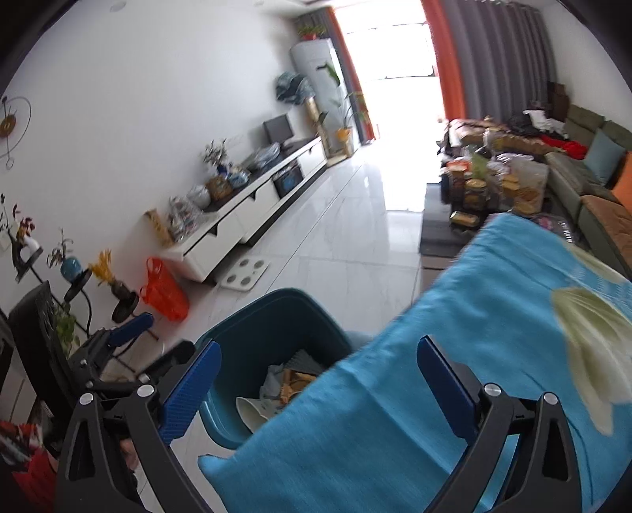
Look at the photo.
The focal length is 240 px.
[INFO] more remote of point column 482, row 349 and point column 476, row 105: Point column 476, row 105
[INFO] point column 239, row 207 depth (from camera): 1.73 metres
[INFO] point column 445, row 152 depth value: 1.21 metres
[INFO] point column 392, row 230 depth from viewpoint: 1.58 metres
